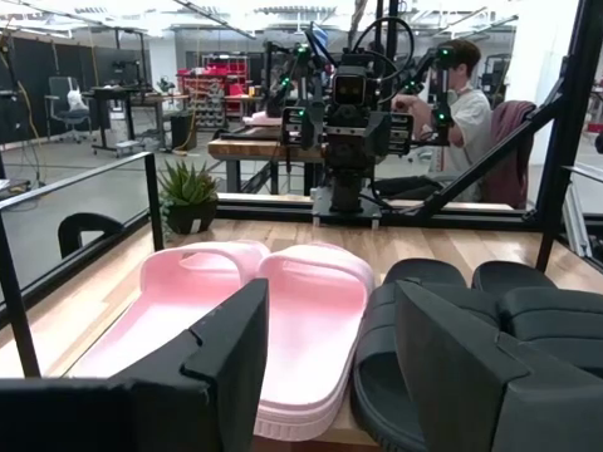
Input: Could you check which is nearer to the camera, the surface at [270, 344] or the surface at [16, 111]?
Output: the surface at [270, 344]
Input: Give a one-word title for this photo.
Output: Footwear
Input: Need depth of the slides @ [310, 313] from the camera. Answer in millimetres.
Output: 335 millimeters
Input: how far away is the table @ [298, 232] from the camera in this shot
Answer in millimetres.
Output: 727 millimeters
Input: What is the true 3D distance from the table @ [298, 232] to the slides @ [310, 313], in millimetres?
Output: 397 millimeters
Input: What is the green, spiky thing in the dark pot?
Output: A potted succulent plant
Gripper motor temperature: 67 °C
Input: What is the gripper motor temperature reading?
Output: 67 °C
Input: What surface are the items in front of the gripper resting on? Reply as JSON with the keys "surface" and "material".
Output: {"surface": "tabletop", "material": "light wood"}
